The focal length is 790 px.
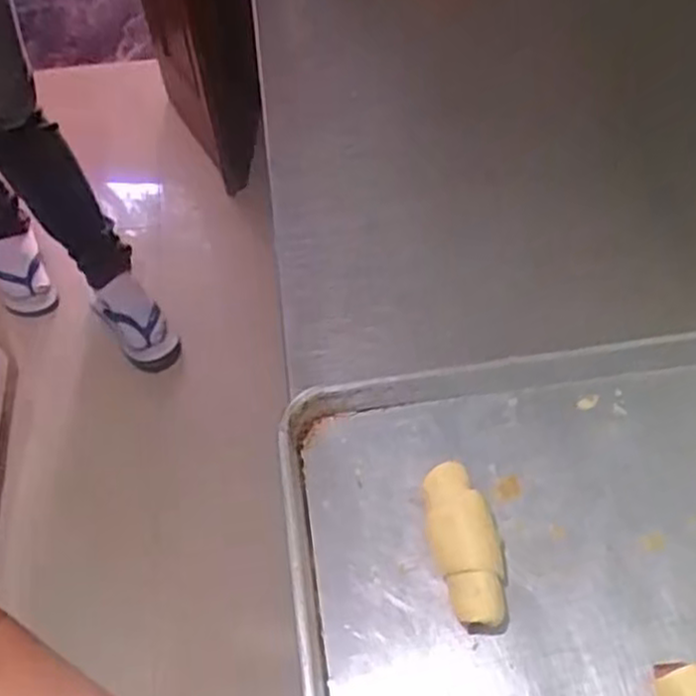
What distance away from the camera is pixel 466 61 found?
1.040 metres

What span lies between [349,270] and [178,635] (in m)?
1.552

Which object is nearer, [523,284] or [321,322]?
[321,322]

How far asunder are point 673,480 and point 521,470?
10.4 cm

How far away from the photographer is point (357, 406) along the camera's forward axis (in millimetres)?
575

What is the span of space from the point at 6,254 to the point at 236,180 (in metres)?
0.580

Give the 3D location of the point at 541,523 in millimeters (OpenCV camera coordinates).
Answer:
(130, 118, 522)

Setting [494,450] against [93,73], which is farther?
[93,73]

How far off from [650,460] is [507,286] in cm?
26.7

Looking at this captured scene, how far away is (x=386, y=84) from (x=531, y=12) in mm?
211

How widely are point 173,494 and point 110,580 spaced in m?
0.259

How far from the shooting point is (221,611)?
1.952m

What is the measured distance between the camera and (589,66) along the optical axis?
44.11 inches

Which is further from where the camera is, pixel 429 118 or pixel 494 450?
pixel 429 118

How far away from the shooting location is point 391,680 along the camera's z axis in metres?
0.474

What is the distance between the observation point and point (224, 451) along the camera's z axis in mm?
1995

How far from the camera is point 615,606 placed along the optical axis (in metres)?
0.487

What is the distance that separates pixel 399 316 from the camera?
0.635 metres

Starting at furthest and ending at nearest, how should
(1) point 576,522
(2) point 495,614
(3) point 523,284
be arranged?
(3) point 523,284 > (1) point 576,522 > (2) point 495,614

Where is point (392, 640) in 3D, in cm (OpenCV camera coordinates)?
(2.8, 18.5, 48.8)

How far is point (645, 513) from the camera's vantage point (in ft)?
1.708

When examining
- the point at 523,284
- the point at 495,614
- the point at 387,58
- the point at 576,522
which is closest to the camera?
the point at 495,614

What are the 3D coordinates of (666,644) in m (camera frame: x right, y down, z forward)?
(0.197, 0.183, 0.473)
